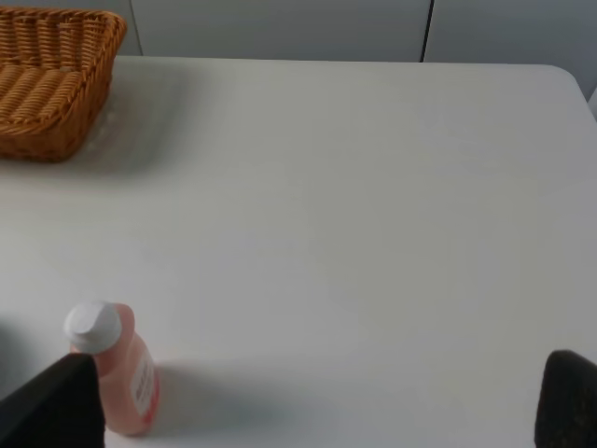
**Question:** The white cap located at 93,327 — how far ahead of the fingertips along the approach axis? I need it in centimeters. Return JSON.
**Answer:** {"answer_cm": 15.5}

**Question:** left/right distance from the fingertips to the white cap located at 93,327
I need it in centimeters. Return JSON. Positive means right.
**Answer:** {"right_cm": -10.4}

